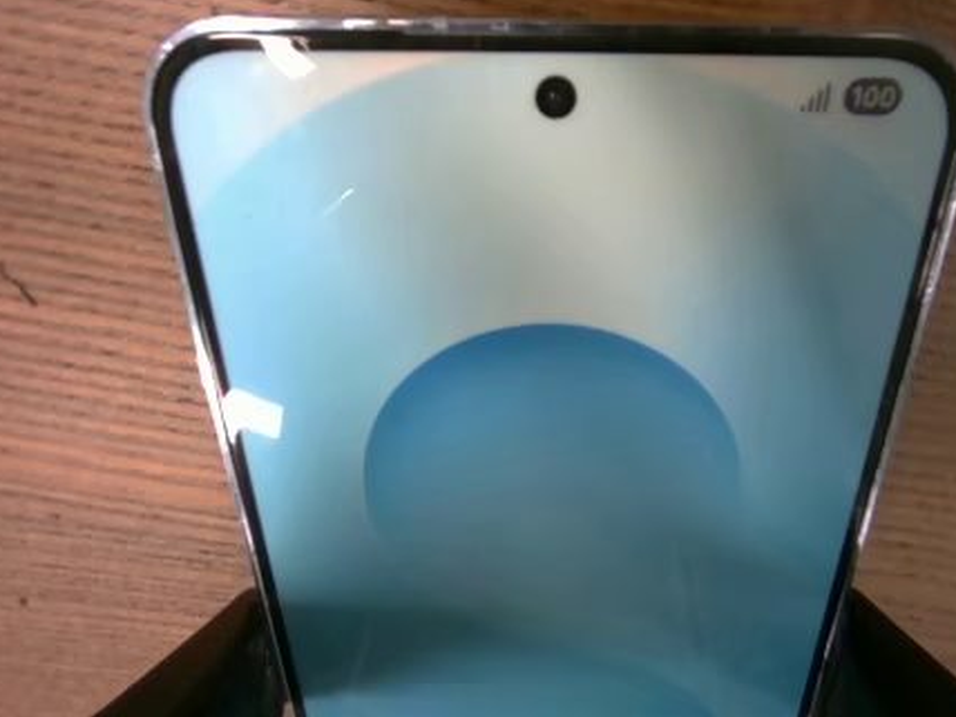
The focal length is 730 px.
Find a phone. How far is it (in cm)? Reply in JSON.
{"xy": [559, 244], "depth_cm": 6.4}
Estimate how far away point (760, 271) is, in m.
0.065
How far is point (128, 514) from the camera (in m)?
0.117
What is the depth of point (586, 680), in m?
0.088
